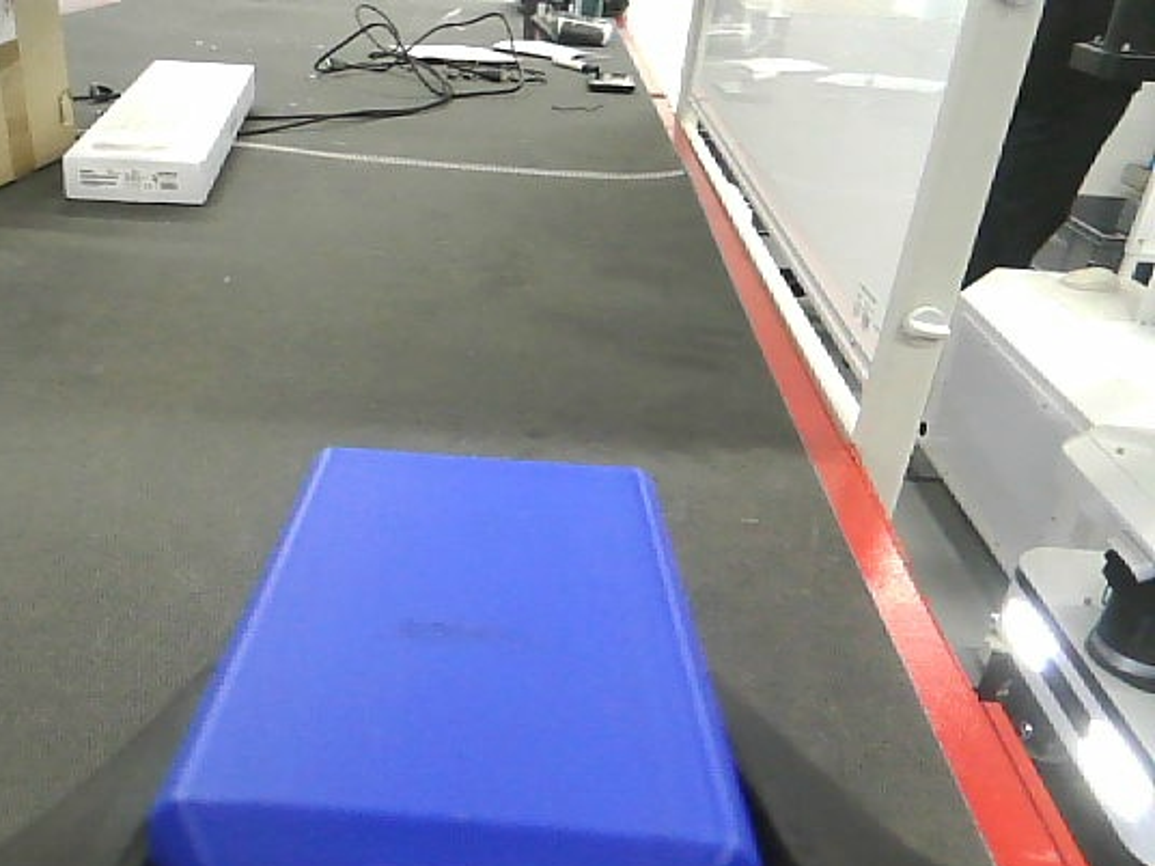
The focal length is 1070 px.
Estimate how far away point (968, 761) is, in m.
0.463
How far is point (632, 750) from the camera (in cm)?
8.6
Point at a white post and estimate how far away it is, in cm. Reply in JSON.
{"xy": [940, 238], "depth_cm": 64.8}
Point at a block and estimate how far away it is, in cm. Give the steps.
Position in the image: (466, 690)
Edges: (184, 741), (727, 741)
Size in pixels = 727 - 184 = 543 px
True size: about 4.4 cm
Depth = focal length * true size / size in pixels = 1070 * 4.4 / 543 = 8.7 cm
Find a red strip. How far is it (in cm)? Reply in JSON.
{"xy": [852, 496], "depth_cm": 65.8}
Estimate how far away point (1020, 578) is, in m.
1.431
